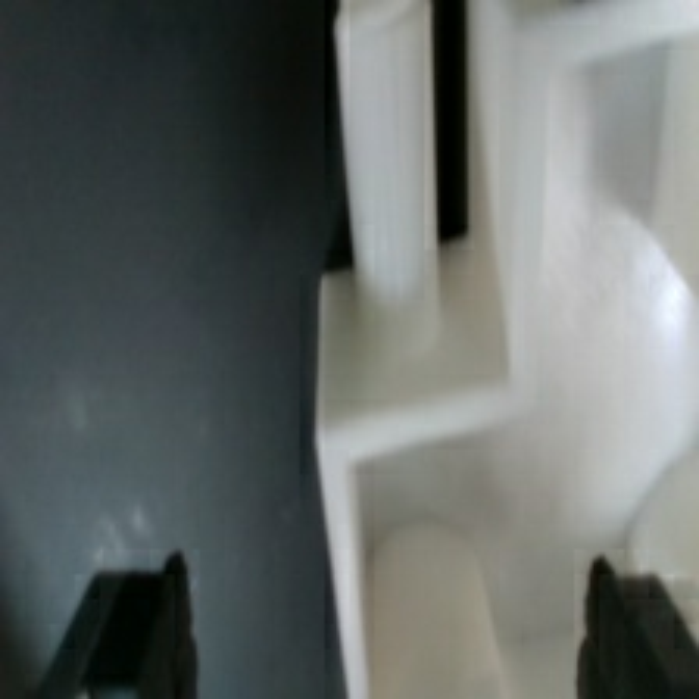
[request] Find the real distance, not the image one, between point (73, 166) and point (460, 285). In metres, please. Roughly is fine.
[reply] The actual distance between point (73, 166) and point (460, 285) is close to 0.07m.
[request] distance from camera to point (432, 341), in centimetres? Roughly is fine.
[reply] The distance from the camera to point (432, 341) is 8cm.
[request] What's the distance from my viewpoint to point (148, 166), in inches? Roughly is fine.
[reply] In camera coordinates, point (148, 166) has a depth of 4in.
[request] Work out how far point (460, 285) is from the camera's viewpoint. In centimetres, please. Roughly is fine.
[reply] The depth of point (460, 285) is 9cm.
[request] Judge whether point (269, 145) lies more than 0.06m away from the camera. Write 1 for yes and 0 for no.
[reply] 1
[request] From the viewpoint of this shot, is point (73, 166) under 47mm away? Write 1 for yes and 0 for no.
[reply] 0
